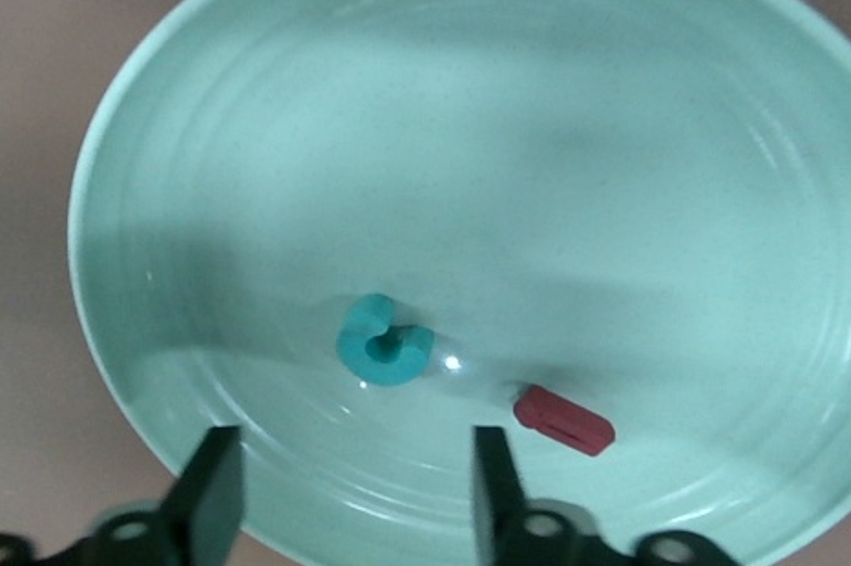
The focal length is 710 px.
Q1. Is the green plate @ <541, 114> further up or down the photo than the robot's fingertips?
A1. In the photo, the green plate @ <541, 114> appears further up.

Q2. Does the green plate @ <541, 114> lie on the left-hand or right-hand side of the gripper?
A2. Right for the green plate @ <541, 114>.

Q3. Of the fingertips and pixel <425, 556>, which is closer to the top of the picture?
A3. The fingertips are nearer the top of the picture than pixel <425, 556>.

